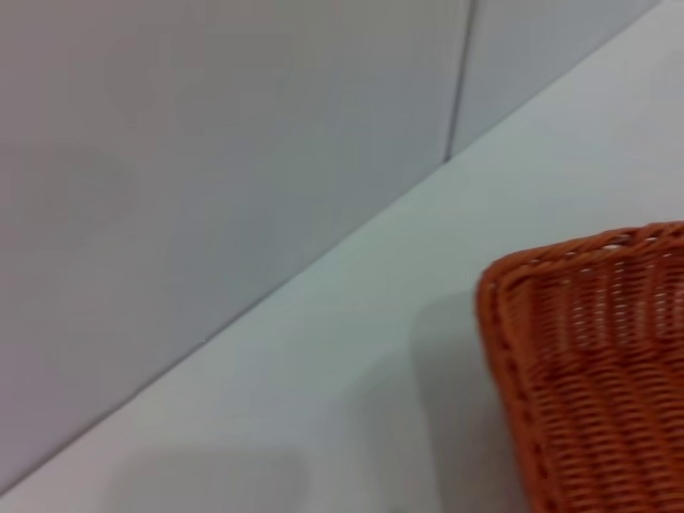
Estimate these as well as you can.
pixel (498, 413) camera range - 15.2 inches
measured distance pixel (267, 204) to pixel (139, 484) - 6.9 inches
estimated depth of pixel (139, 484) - 14.6 inches
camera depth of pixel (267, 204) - 14.8 inches
